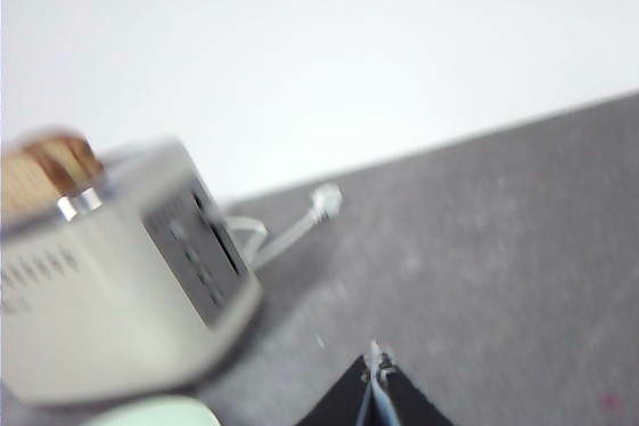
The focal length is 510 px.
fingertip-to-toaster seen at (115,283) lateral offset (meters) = 0.190 left
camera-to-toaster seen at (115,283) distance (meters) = 0.382
